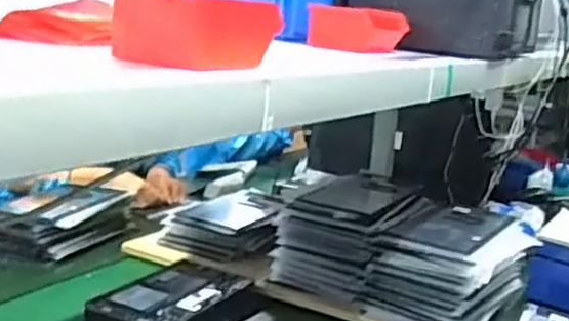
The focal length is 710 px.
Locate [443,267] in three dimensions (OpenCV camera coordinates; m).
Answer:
(0.264, 0.177, 1.177)

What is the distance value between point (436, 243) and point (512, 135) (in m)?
0.465

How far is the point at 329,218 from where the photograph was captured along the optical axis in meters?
1.287

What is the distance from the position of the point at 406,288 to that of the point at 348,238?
14.0cm

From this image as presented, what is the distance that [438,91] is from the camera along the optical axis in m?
1.010

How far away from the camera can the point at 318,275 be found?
1.296 meters

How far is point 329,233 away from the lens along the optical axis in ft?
4.242

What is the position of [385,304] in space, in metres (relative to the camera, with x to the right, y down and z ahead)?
(0.174, 0.246, 1.226)

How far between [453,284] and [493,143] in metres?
0.515

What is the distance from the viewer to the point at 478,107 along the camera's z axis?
5.125 ft

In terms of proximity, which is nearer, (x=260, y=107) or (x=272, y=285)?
(x=260, y=107)

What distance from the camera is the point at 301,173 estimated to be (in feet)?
6.740

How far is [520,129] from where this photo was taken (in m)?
1.539

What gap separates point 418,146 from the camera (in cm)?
172.2

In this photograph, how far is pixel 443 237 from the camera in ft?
3.973

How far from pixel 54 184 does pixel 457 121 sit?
976 mm

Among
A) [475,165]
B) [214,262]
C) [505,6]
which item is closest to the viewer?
[505,6]

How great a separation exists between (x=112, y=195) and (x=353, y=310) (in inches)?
25.76

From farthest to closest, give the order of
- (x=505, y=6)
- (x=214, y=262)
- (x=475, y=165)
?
(x=475, y=165), (x=214, y=262), (x=505, y=6)

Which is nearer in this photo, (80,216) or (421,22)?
(421,22)

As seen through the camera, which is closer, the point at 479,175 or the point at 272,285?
the point at 272,285

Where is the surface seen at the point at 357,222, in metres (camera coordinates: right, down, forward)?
(0.131, 0.110, 1.279)

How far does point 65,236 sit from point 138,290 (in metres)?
0.267
